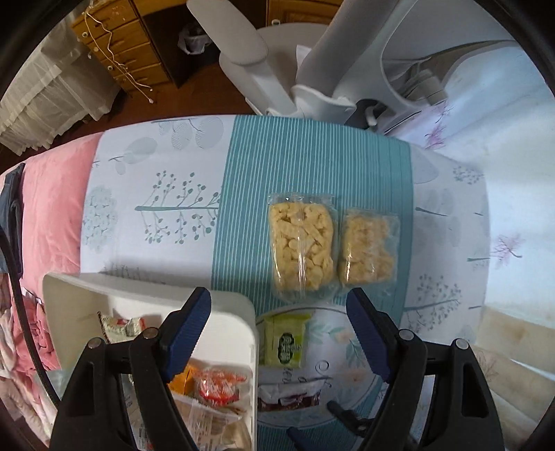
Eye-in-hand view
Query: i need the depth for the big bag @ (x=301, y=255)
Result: 0.191 meters.
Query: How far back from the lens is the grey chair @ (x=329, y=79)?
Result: 0.256 meters.
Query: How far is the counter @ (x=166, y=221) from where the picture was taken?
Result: 0.215 meters.
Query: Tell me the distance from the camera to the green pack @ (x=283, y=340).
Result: 0.200 meters.
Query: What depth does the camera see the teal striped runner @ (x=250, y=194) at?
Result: 0.220 meters.
